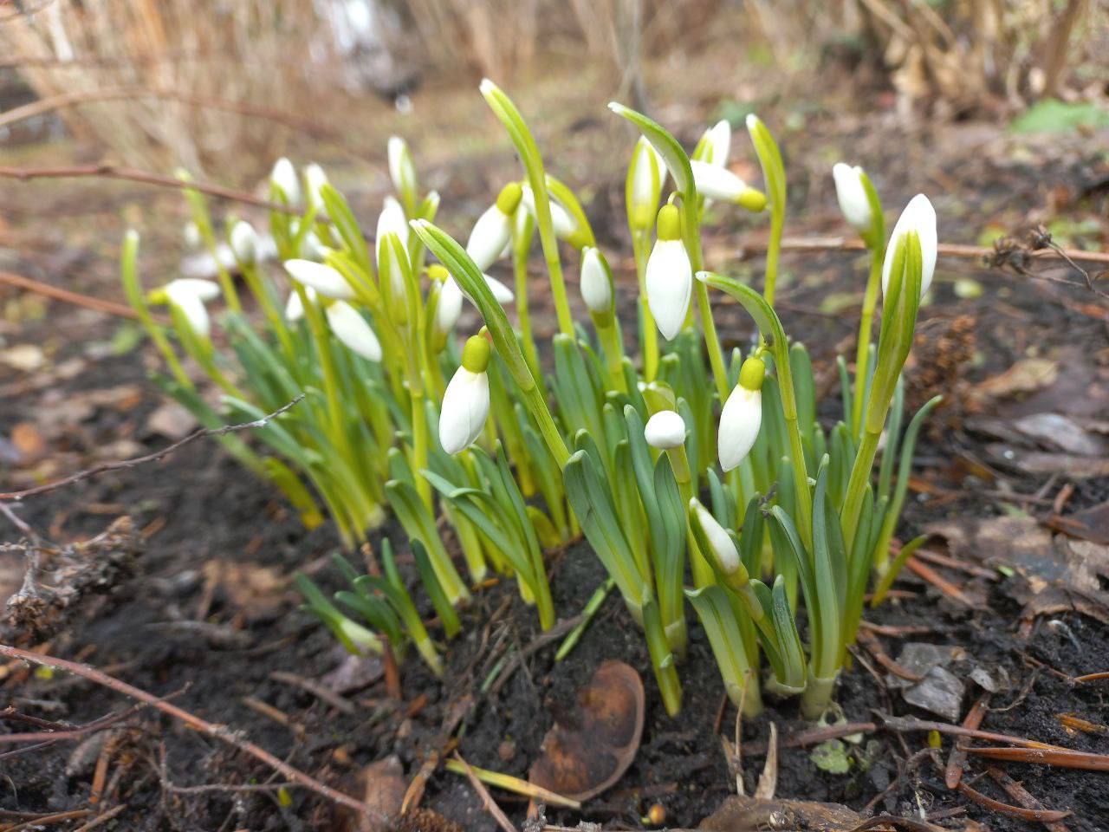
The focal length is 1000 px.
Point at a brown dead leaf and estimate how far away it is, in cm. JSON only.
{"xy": [594, 736], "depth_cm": 22.9}
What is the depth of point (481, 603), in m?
0.264
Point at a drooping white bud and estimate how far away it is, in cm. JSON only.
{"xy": [669, 276], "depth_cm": 18.9}
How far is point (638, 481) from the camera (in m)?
0.212
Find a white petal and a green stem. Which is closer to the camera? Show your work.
White petal: pixel (926, 234), depth ≈ 18.2 cm
Green stem: pixel (864, 341), depth ≈ 22.8 cm
Compare the depths: 18.2 < 22.8
Closer to the camera: white petal
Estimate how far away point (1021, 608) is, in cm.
23.6
